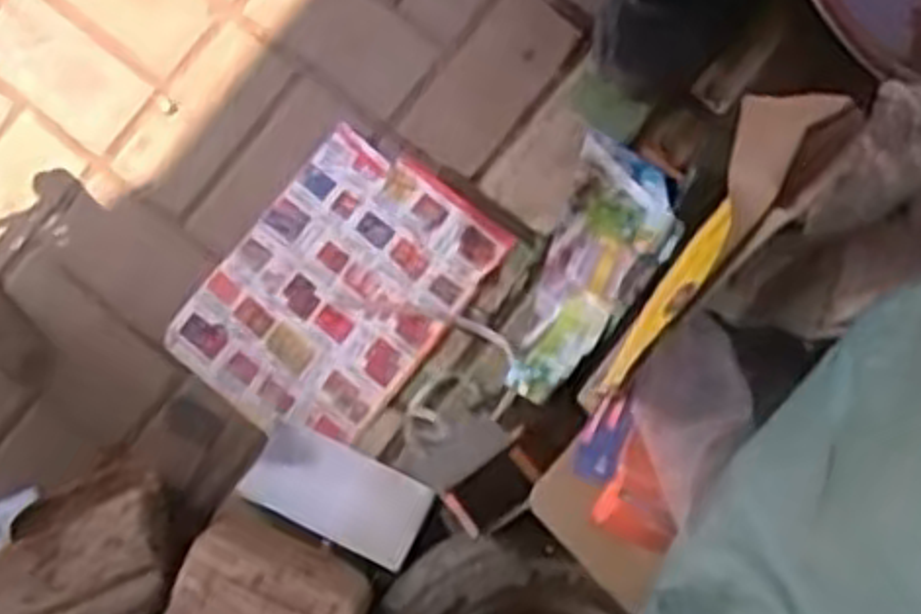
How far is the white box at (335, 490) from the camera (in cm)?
107.6
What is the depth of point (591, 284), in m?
1.107
